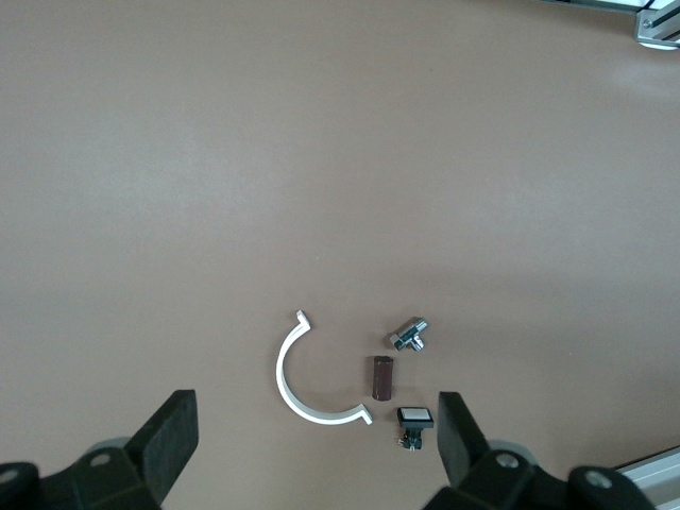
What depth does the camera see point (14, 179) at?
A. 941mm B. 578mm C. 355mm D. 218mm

B

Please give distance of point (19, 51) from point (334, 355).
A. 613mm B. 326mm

A

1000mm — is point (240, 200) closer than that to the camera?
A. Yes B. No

A

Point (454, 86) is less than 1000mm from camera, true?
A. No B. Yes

B

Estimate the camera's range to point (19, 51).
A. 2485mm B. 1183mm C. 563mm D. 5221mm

C

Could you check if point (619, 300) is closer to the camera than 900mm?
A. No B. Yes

B

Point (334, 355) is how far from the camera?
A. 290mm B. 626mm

B

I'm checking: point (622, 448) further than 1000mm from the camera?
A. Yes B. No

B

